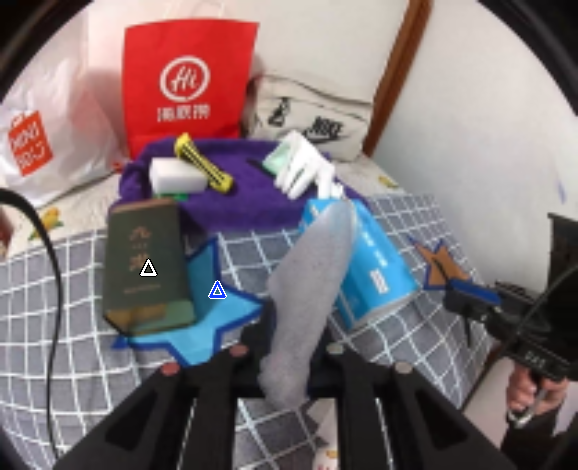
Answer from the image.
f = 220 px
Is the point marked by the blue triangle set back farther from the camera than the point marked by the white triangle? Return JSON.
{"result": true}
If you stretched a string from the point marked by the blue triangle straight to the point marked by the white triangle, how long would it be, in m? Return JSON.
{"result_m": 0.085}
